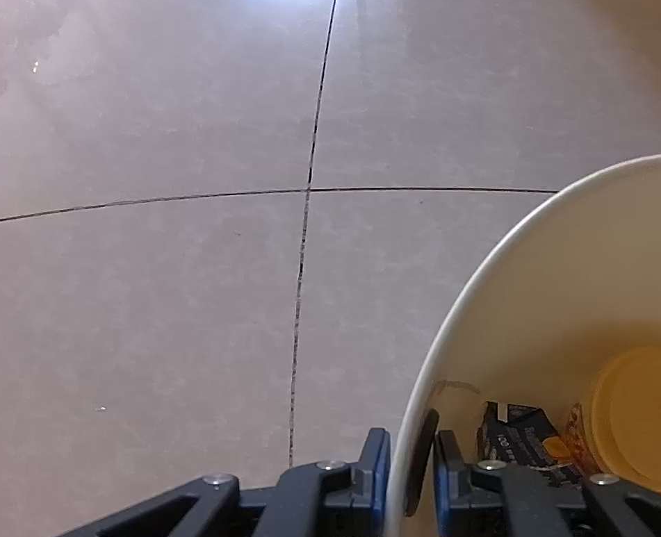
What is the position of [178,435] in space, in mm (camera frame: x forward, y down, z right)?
(399, 131, -127)

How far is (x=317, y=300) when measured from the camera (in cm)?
43.4

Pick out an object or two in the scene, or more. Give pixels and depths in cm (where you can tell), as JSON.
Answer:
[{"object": "yellow lidded cup", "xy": [655, 417], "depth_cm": 24.2}, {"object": "dark carton", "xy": [520, 431]}]

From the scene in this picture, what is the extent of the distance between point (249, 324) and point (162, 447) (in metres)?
0.126

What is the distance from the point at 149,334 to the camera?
43.7 centimetres

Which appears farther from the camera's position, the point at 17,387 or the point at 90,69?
the point at 90,69

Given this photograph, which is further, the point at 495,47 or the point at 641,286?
the point at 495,47

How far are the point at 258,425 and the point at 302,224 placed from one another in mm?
178

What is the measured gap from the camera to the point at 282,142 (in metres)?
0.506

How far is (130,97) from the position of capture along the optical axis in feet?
1.847

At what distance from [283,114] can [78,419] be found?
351 millimetres

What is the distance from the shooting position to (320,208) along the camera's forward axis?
0.469 m

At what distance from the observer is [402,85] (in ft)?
1.714

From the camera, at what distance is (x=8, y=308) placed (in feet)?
1.536

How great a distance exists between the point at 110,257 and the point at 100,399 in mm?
135

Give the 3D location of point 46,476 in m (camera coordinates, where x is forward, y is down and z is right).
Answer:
(0.395, 0.176, -0.267)

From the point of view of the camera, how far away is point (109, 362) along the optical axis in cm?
43.2

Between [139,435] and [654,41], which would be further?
[654,41]
